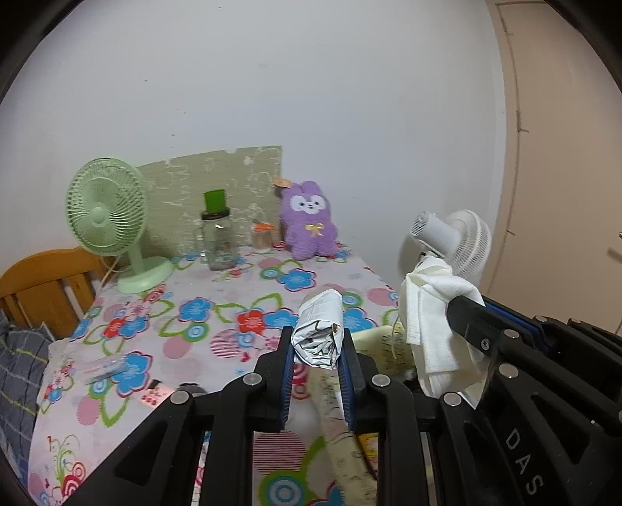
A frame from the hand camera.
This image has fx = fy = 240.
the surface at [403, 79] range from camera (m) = 0.567
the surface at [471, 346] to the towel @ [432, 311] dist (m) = 0.030
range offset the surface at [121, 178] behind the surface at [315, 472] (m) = 0.143
